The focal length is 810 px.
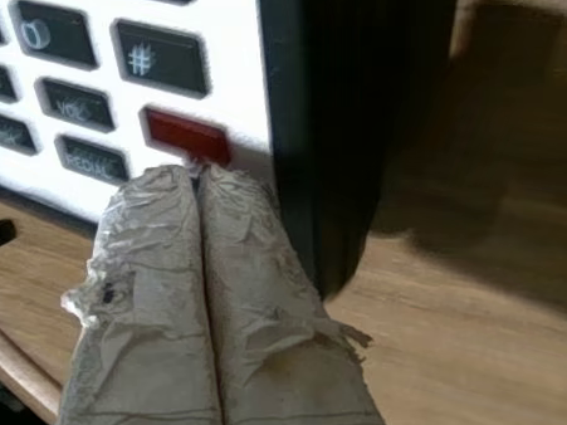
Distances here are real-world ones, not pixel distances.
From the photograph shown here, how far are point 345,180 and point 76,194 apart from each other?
5.3 cm

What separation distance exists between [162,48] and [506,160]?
6.3 centimetres

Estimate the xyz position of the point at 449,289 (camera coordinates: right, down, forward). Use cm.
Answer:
(3.1, 1.5, 16.8)

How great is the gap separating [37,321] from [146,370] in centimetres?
18.8

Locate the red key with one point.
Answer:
[185,136]

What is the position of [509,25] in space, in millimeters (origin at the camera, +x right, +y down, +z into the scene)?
(33, -29, 134)

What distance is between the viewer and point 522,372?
16.9 centimetres

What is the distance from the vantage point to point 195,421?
3.05 inches

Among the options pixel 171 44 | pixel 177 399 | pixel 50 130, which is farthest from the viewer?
pixel 50 130

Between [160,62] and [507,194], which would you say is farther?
[507,194]

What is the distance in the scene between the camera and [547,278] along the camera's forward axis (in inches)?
6.13

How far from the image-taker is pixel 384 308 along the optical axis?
0.179 meters

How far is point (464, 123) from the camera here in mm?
147

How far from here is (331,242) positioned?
139 mm

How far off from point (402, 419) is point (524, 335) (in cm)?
4.2

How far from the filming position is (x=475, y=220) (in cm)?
15.6

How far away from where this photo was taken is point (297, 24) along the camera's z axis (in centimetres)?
11.0

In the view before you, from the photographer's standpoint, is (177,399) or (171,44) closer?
(177,399)
